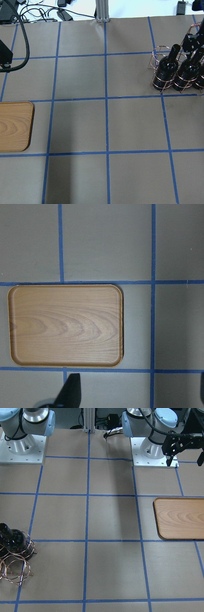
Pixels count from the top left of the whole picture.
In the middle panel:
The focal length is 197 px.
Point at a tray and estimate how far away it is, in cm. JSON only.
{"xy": [65, 325], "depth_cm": 53.5}
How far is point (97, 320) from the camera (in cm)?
52.9
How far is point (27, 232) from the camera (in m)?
0.520
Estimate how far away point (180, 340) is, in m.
0.524
